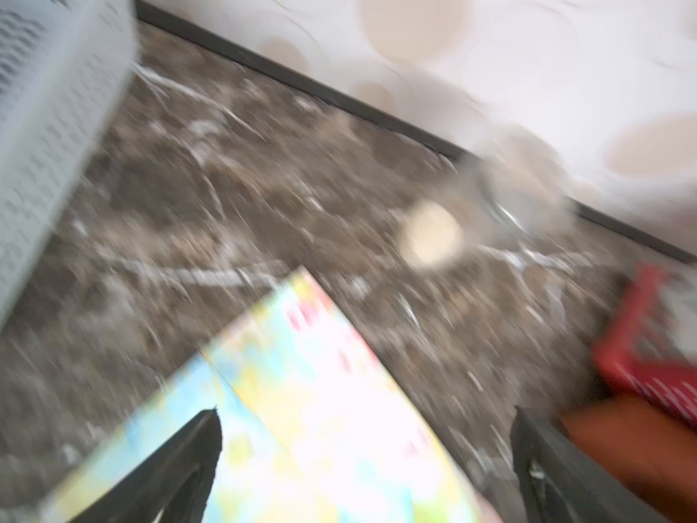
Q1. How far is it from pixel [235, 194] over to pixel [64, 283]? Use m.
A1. My estimate is 0.147 m.

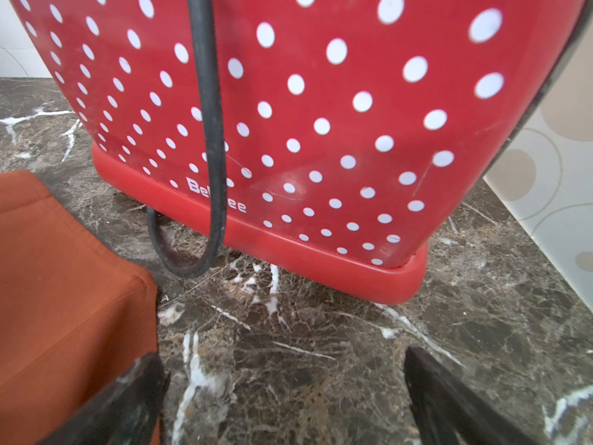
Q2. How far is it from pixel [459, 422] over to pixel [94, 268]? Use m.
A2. My estimate is 0.199 m.

